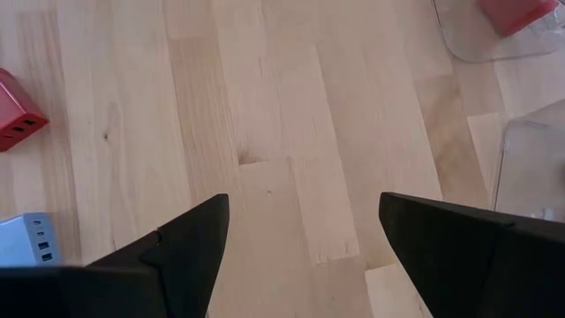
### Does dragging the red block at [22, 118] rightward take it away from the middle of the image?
no

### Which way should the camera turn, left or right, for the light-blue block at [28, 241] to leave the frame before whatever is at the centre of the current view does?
right

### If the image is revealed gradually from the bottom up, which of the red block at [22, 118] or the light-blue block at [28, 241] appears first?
the light-blue block

